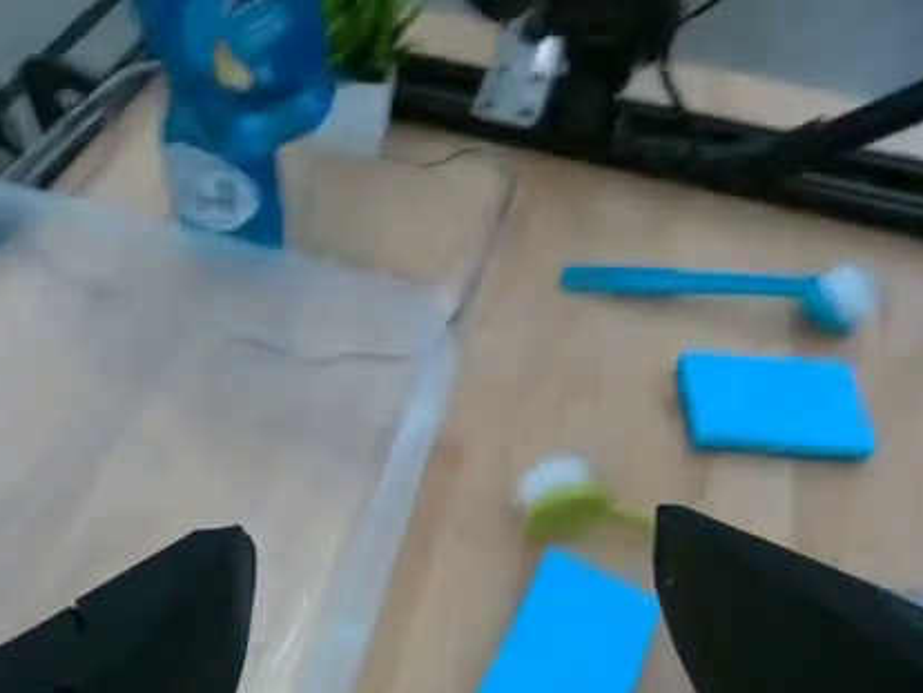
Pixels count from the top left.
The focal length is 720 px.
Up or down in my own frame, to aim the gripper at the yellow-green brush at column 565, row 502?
down
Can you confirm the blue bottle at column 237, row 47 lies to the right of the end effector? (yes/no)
no
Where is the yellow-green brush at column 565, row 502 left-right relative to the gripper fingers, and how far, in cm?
right: 8 centimeters
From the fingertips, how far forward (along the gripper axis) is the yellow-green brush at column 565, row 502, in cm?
23 centimeters
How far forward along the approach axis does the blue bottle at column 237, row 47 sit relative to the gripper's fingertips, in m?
0.28 meters
